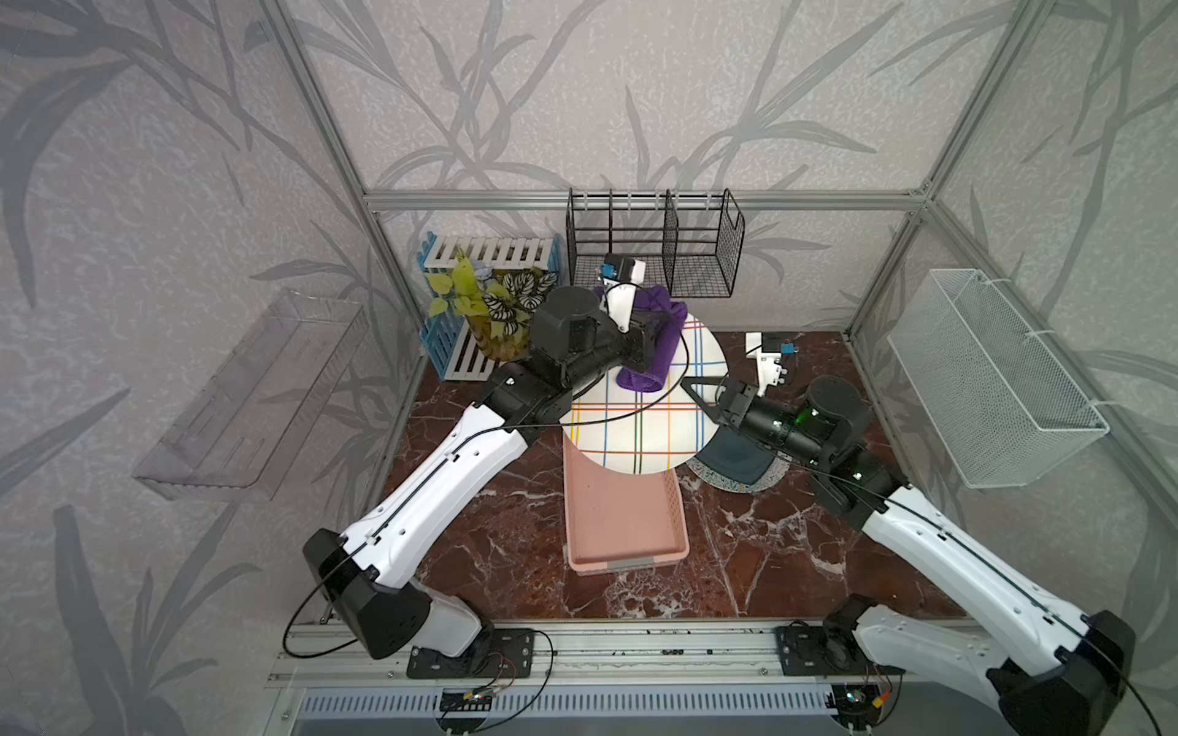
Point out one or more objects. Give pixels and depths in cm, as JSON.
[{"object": "aluminium frame", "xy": [650, 199], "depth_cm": 93.8}]
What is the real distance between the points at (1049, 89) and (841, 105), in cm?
30.0
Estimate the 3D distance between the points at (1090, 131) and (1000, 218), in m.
0.170
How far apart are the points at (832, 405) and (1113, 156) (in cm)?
56.9
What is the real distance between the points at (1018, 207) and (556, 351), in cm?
84.4
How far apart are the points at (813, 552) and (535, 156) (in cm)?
95.0
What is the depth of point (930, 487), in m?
0.986
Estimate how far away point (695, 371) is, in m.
0.645
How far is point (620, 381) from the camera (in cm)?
65.2
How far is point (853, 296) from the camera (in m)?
1.187
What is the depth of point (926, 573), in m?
0.479
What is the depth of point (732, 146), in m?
0.904
